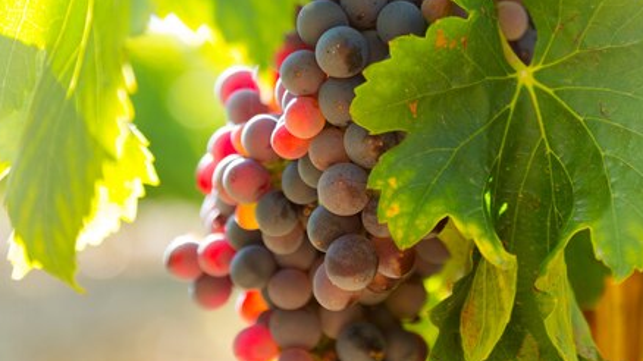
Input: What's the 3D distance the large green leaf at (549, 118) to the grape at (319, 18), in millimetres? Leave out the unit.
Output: 79
